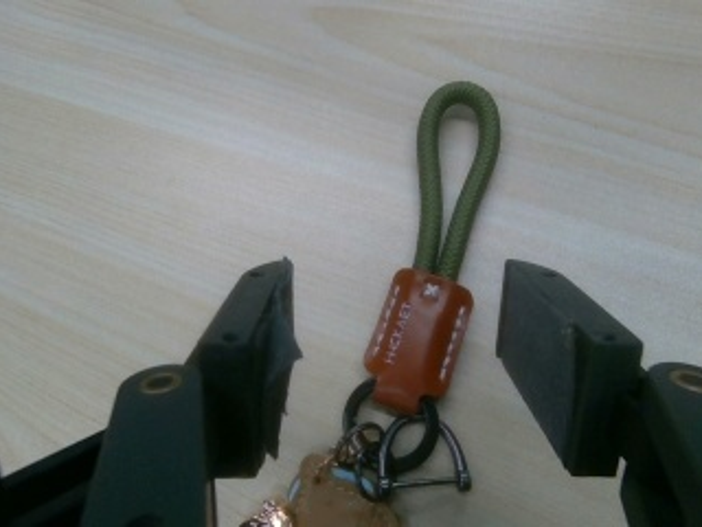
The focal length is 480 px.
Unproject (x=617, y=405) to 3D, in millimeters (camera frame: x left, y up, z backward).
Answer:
(-40, -21, -71)

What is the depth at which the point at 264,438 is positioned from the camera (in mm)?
76

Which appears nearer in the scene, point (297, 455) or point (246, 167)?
point (297, 455)

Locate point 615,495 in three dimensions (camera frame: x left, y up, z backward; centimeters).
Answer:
(-7.0, -6.2, -12.5)

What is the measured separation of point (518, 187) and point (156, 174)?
13.2cm

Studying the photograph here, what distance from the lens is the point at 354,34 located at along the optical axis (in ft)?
0.590

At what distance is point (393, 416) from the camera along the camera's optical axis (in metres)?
0.142

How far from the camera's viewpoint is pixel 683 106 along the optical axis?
148mm

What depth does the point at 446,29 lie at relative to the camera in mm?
172

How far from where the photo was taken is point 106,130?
19.2 centimetres

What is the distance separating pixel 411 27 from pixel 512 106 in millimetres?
50

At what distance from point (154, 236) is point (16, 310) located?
0.200 ft

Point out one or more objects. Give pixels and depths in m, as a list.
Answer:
- keychain (426,330): 0.136 m

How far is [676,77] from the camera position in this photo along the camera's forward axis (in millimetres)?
150

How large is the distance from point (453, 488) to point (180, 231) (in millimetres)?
124

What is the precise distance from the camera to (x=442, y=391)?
13.5cm

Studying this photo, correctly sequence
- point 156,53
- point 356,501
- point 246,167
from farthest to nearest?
point 156,53 > point 246,167 > point 356,501

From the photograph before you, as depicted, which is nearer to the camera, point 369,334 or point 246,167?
point 369,334
